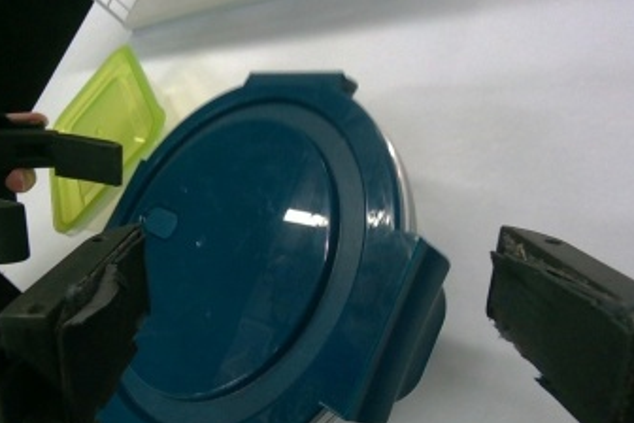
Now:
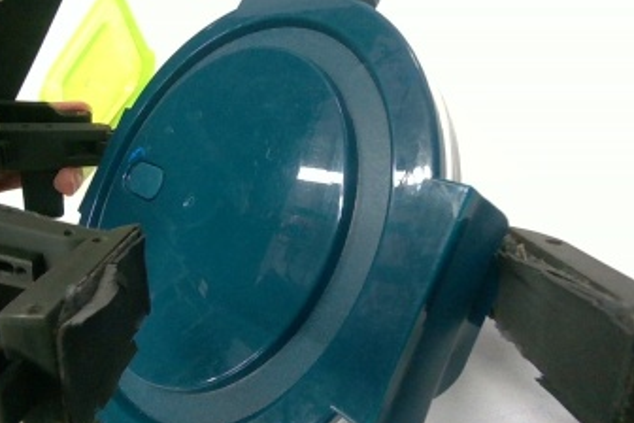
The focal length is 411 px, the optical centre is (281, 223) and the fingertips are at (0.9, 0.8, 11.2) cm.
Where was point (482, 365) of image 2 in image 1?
[437, 383]
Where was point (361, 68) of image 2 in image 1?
[343, 143]
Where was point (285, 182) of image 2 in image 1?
[282, 230]
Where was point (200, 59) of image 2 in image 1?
[209, 124]
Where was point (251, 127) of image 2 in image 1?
[255, 183]
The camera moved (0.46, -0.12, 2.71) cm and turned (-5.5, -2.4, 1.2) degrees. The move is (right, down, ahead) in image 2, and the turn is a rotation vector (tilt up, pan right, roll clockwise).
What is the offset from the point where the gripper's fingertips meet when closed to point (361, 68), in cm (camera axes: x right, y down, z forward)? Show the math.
Same point in image 1: (343, 143)
Lens distortion: small
Without the rotation = (343, 143) rotated by (5.5, 2.4, -1.2) degrees = (360, 99)
Disparity in y = 99 − 68 = 31 px
Pixels from centre = 99 − 223 = -124 px
Depth = (focal length × move down − pixels from centre × move ahead) ÷ disparity = (411 × (-0.12) − (-124) × 2.71) ÷ 31 = (-49.32 − (-336.04)) ÷ 31 = 286.72 ÷ 31 = 9.2 cm
Right of the camera = (x − centre x) × depth ÷ focal length = (361 − 281) × 9.2 ÷ 411 = 1.8 cm
Down from the camera = (y − centre y) × depth ÷ focal length = (68 − 223) × 9.2 ÷ 411 = -3.5 cm
Offset = (right, down, depth) − fingertips = (1.8, -3.5, 9.2) − (0.9, 0.8, 11.2) = (0.9, -4.3, -2.0) cm
Between the fingers? no
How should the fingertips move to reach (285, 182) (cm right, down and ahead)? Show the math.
Same point in image 1: (282, 230)
Lens distortion: small
Without the rotation = (282, 230) rotated by (5.5, 2.4, -1.2) degrees = (299, 190)
Disparity in x = 299 − 285 = 14 px
Pixels from centre = 299 − 281 = 18 px
Depth = (focal length × move right − pixels from centre × move ahead) ÷ disparity = (411 × 0.46 − 18 × 2.71) ÷ 14 = (189.06 − 48.78) ÷ 14 = 140.28 ÷ 14 = 10.0 cm
Right of the camera = (x − centre x) × depth ÷ focal length = (285 − 281) × 10.0 ÷ 411 = 0.1 cm
Down from the camera = (y − centre y) × depth ÷ focal length = (182 − 223) × 10.0 ÷ 411 = -1.0 cm
Offset = (right, down, depth) − fingertips = (0.1, -1.0, 10.0) − (0.9, 0.8, 11.2) = (-0.8, -1.8, -1.2) cm
Between the fingers? no
